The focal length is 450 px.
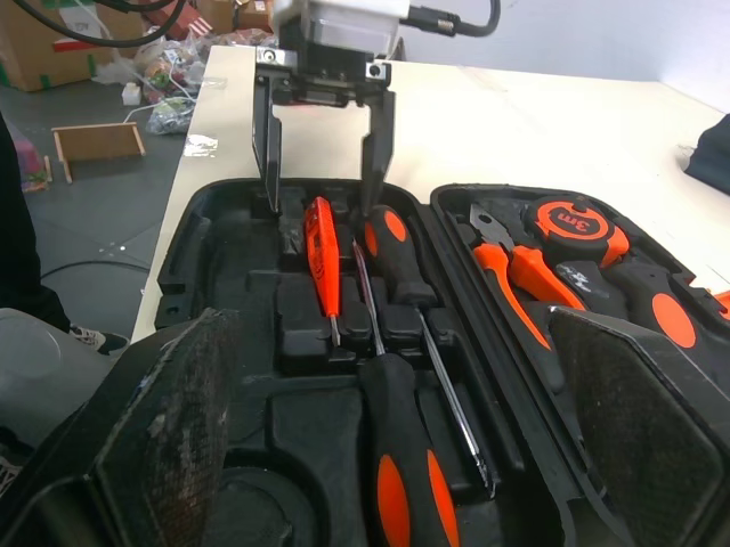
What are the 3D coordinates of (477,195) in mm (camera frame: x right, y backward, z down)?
(82, -324, -57)

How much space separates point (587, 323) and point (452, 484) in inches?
4.19

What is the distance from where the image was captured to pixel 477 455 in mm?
173

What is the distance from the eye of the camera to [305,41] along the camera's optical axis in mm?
230

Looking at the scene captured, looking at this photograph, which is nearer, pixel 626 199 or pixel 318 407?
pixel 318 407

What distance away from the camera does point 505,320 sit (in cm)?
21.7

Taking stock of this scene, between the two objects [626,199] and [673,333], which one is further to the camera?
[626,199]

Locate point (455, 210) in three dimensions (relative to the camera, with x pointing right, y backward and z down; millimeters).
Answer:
(65, -317, -46)

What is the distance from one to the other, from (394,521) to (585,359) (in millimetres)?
93

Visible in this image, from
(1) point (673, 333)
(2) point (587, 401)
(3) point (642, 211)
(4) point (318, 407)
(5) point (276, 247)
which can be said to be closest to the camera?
(2) point (587, 401)

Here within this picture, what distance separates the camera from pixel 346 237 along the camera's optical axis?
274mm

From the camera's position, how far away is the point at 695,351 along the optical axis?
214 millimetres

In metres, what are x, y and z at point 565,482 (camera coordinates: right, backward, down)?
(0.072, -0.158, 0.074)

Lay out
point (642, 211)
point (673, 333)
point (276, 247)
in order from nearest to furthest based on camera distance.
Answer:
point (673, 333), point (276, 247), point (642, 211)

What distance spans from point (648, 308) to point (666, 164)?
359 millimetres

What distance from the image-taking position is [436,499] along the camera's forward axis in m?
0.146

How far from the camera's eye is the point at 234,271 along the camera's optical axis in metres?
0.249

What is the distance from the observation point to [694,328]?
227 mm

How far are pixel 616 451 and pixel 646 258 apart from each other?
260 mm

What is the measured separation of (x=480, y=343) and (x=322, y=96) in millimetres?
172

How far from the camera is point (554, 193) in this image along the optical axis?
1.091 feet

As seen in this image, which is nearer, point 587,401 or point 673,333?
point 587,401

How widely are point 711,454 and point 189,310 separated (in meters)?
0.187
